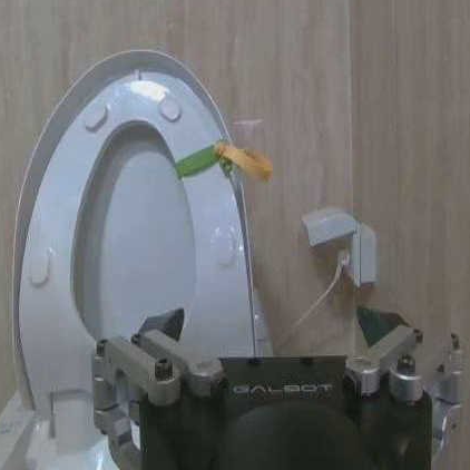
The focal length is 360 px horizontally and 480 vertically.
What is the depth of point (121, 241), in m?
0.644
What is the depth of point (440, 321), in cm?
57.5
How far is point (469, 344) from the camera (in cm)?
50.4
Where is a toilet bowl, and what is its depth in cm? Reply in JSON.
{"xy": [125, 242], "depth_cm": 64.4}
